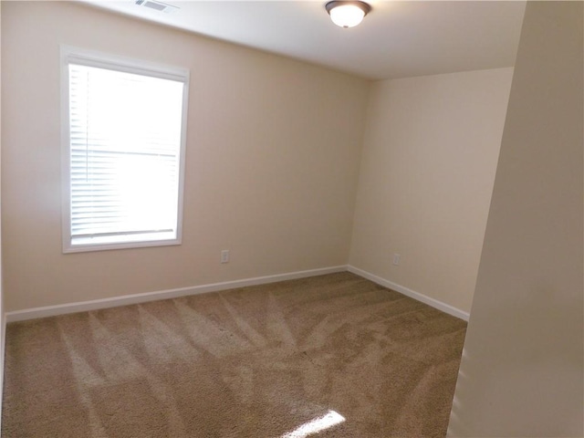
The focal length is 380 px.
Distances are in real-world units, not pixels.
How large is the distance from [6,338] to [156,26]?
2.58m

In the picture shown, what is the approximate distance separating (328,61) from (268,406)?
3130 millimetres

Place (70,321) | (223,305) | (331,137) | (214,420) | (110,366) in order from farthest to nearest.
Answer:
(331,137) > (223,305) > (70,321) > (110,366) > (214,420)

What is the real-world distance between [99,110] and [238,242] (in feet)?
5.66

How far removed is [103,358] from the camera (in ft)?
8.23

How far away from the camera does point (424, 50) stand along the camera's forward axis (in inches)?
121

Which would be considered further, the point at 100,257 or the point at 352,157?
the point at 352,157

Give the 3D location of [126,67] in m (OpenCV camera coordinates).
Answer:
(-1.31, -1.20, 2.97)

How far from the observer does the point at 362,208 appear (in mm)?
4664

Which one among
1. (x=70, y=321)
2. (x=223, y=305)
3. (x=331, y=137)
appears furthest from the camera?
(x=331, y=137)

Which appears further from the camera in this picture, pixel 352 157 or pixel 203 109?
pixel 352 157

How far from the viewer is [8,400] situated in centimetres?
204

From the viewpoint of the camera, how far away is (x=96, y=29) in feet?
9.19

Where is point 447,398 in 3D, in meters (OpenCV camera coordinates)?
(0.99, 1.14, 2.38)

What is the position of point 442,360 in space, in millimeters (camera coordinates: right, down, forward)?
(1132, 1070, 2828)

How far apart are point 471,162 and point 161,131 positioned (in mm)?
2892

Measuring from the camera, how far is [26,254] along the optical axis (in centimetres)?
283

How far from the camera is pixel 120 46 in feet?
9.57

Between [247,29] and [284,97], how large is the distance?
981mm

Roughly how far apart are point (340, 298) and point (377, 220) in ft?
3.68

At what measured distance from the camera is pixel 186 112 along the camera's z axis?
3297mm

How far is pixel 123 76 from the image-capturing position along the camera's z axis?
3010 mm
